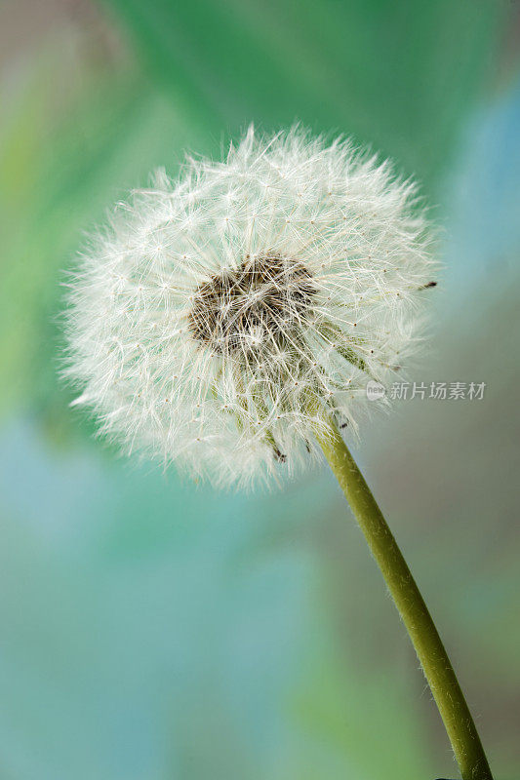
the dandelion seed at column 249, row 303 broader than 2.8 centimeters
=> yes
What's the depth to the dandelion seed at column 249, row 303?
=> I'd say 11.1 centimeters.
